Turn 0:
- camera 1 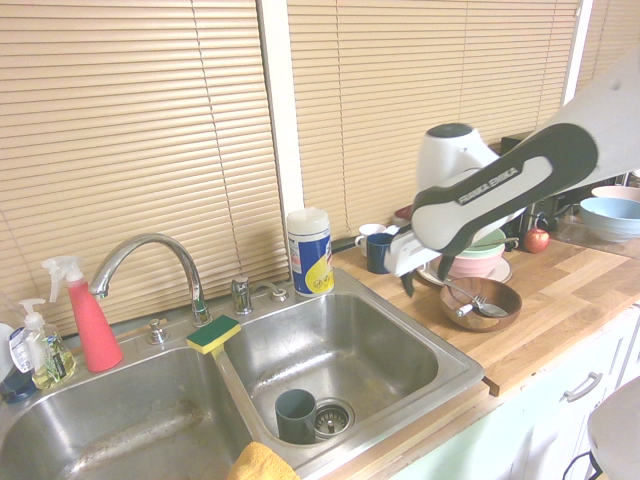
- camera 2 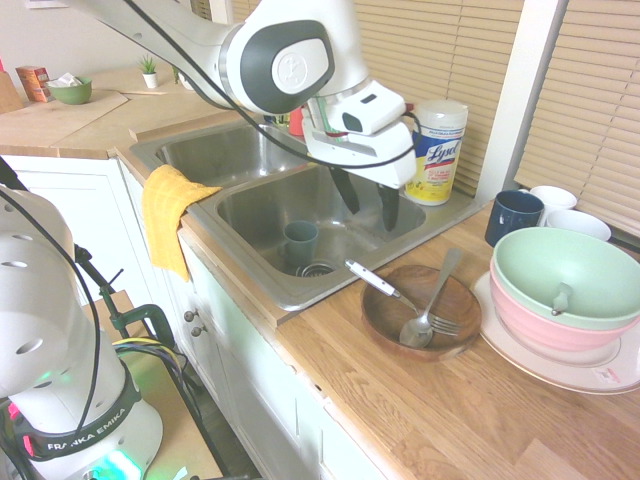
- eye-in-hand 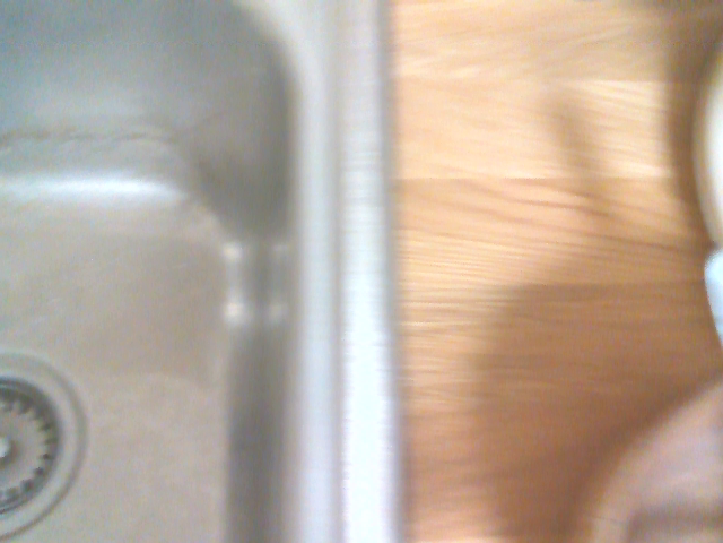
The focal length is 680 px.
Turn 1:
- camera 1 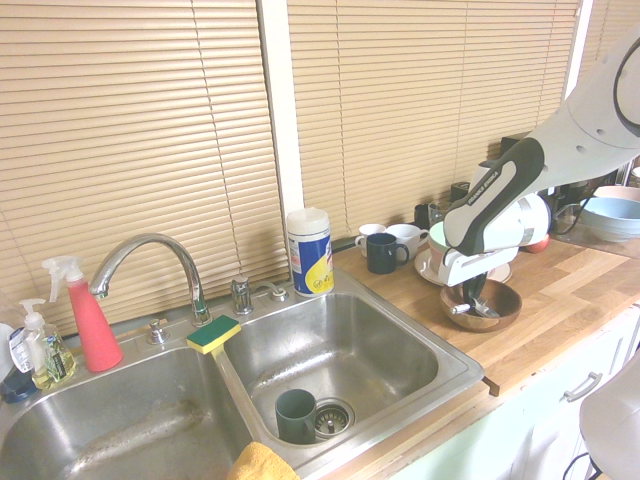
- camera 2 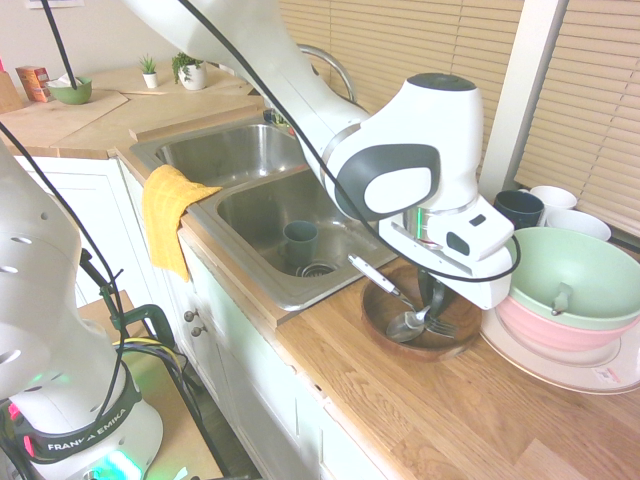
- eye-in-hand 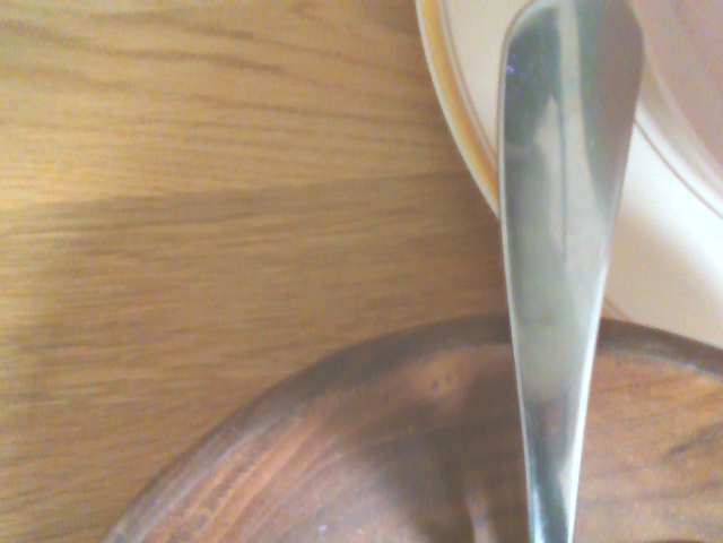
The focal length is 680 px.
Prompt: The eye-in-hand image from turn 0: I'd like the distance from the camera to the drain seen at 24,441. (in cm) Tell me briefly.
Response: Close to 43.6cm.

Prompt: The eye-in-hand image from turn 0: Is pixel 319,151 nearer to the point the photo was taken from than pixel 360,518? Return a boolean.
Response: false

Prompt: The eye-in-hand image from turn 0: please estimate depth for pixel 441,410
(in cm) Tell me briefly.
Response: Estimated at 26.9cm.

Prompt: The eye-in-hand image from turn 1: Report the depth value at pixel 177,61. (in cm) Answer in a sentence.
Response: The camera is 17.4cm from pixel 177,61.

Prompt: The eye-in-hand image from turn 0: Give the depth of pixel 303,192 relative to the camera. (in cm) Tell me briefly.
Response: About 29.1cm.

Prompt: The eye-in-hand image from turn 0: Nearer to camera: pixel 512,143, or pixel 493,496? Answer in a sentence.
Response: Pixel 493,496 is closer.

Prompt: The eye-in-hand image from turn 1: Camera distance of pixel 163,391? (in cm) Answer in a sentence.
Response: I'd estimate 16.0cm.

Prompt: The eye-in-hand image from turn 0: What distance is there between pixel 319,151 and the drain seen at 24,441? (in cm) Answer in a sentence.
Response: My estimate is 29.0cm.

